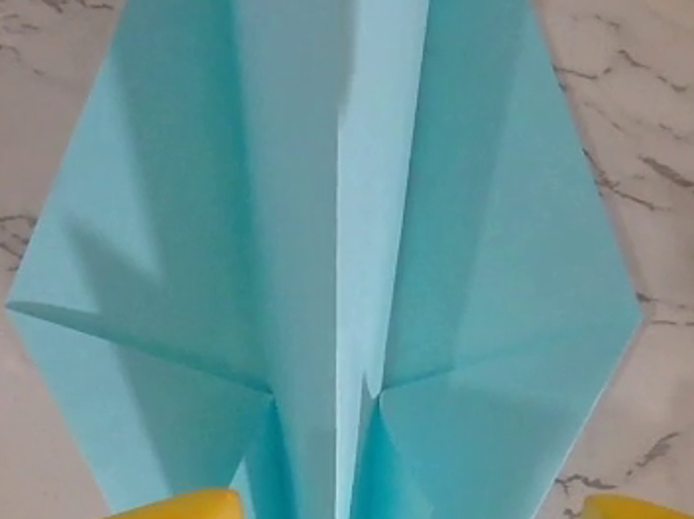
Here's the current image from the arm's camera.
(1) How far into the scene is the paper plane near (348,221), counting from the camera?
Solution: ~13.2cm.
(2) Please estimate how far the point at (205,368) lies from the paper plane near (348,221).
Solution: ~3.7cm.
(3) the depth at the point at (205,368)?
Solution: ~14.0cm.
(4) How far does the camera sit from the point at (602,329)?
Solution: ~14.8cm.
(5) Tell me how far it is between the point at (91,79) and the point at (132,48).
Solution: ~2.0cm.
(6) I want to know how far the point at (132,48) is from the camera.
Solution: ~14.9cm.
